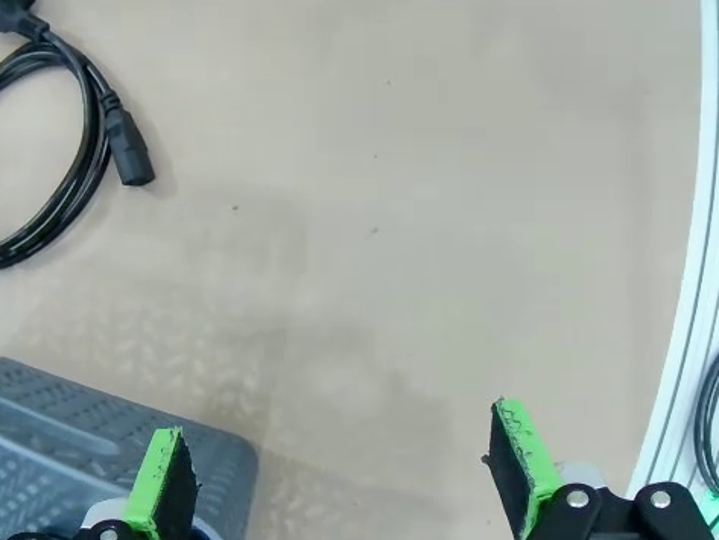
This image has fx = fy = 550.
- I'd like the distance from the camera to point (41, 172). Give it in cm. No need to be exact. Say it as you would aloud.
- thirty-one centimetres
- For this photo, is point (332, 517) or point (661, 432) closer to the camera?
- point (332, 517)
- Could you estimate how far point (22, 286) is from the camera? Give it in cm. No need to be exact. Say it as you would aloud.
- thirty-one centimetres
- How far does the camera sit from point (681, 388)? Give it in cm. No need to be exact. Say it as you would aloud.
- forty-seven centimetres
